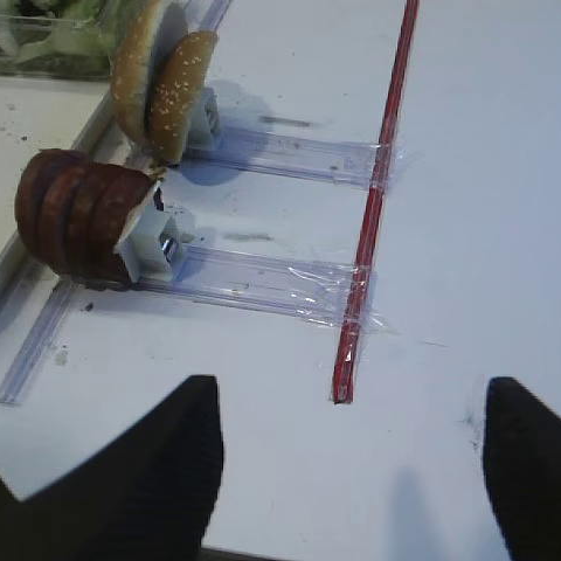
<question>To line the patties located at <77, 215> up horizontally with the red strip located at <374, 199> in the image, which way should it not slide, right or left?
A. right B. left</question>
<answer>B</answer>
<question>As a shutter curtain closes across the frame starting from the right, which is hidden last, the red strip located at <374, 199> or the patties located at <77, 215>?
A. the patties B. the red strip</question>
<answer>A</answer>
